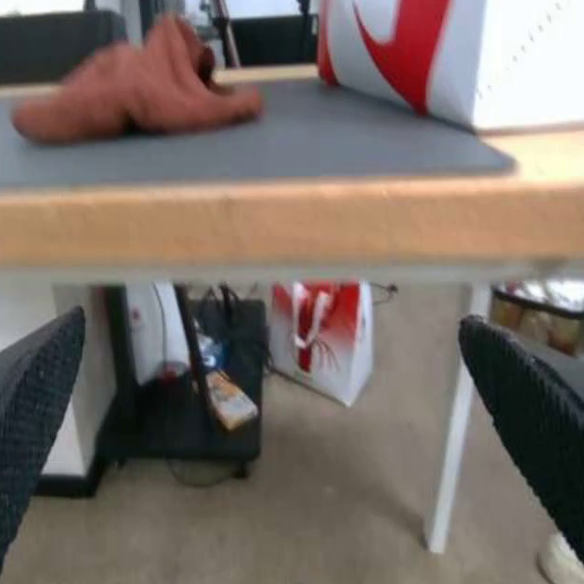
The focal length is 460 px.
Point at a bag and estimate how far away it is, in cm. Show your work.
Location: (320, 335)
Endpoints: (269, 344), (372, 344)
Span in pixels = 372 - 269 = 103 px
True span ≈ 33.5 cm
Distance = focal length · true span / span in pixels = 460 · 33.5 / 103 = 149.6 cm
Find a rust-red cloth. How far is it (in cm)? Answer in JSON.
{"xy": [156, 86], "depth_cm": 27.8}
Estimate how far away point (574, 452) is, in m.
0.084
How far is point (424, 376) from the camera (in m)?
1.485
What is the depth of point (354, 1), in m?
0.368
